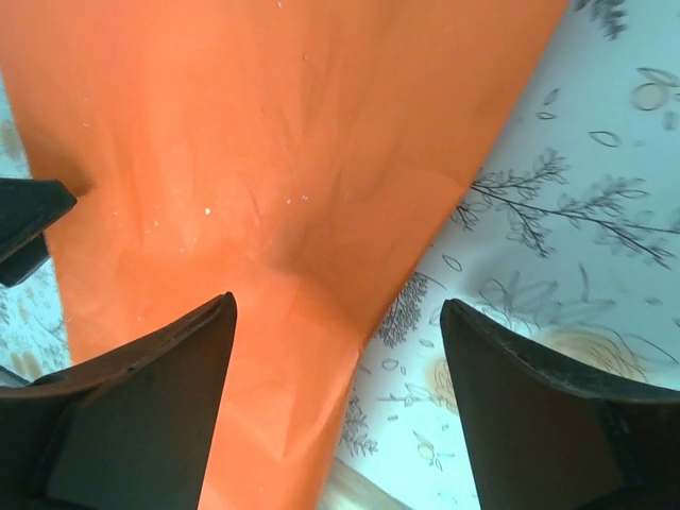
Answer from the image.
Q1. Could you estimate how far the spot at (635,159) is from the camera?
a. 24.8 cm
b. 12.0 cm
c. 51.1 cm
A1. b

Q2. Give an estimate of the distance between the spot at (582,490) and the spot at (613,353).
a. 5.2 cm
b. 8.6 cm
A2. b

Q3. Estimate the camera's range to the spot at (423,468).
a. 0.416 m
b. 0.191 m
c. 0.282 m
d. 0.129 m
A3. b

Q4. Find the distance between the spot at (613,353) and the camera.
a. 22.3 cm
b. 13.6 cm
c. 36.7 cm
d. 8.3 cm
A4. b

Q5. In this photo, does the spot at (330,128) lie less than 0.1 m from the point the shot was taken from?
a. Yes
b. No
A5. b

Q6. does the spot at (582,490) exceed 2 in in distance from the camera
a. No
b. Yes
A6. b

